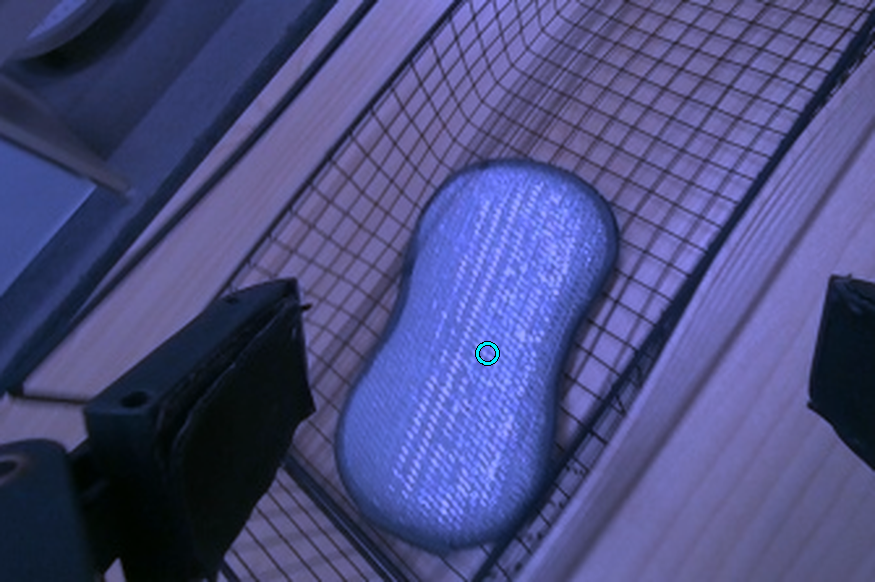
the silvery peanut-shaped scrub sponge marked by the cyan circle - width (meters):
0.082
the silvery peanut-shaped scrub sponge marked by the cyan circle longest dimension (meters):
0.174
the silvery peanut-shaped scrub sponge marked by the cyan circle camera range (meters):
0.243
